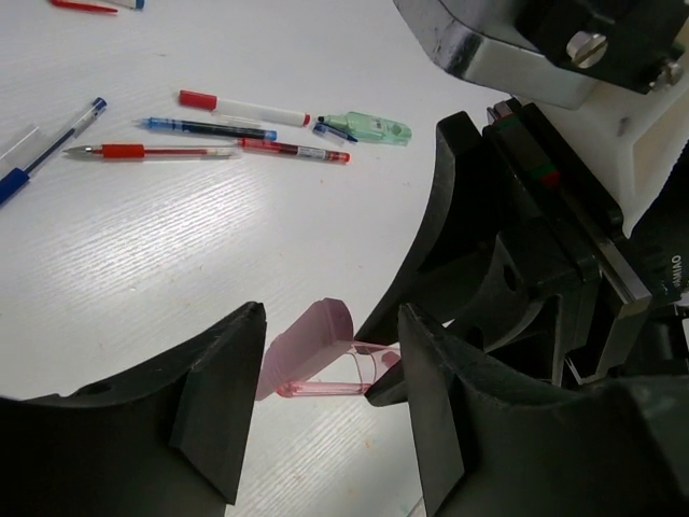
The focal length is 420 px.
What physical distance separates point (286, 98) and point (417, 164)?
16.3cm

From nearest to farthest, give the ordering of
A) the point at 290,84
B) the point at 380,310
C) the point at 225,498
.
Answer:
1. the point at 225,498
2. the point at 380,310
3. the point at 290,84

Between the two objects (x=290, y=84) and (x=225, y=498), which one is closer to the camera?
(x=225, y=498)

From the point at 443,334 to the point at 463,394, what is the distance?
3.9cm

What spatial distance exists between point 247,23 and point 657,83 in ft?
1.444

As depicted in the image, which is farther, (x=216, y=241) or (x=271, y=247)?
(x=271, y=247)

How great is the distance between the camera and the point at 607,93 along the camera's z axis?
0.085 metres

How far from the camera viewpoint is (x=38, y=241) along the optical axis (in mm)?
282

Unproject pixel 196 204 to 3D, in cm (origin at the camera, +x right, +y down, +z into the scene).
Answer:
(-12.4, -4.9, 34.4)

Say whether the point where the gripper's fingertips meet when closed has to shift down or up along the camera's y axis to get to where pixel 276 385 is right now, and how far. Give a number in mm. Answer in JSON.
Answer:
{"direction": "down", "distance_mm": 33}

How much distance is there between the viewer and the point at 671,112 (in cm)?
7.9

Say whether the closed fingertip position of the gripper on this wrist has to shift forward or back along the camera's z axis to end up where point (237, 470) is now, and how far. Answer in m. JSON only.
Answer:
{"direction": "back", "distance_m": 0.036}

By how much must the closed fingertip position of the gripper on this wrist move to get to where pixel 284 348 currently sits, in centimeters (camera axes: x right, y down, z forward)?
(-2.0, 1.8, 2.1)

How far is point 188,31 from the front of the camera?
0.388 meters

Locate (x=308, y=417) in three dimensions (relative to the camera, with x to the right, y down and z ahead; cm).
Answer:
(-3.1, 12.2, 33.7)

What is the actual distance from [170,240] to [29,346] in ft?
0.371

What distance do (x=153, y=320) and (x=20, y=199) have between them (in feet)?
0.392

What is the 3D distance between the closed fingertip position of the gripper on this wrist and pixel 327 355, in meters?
0.018

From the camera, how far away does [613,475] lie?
0.115 ft

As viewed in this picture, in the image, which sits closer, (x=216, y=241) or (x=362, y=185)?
(x=216, y=241)

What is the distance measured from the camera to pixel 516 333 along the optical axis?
11.9 centimetres

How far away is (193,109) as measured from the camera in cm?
36.7

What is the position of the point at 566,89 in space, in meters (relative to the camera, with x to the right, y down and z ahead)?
(0.044, -0.035, 0.085)

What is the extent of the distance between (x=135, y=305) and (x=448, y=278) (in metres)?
0.232

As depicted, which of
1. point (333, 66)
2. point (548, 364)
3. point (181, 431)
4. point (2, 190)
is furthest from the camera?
point (333, 66)

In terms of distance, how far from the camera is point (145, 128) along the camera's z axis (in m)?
0.341

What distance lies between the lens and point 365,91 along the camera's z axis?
0.479 metres
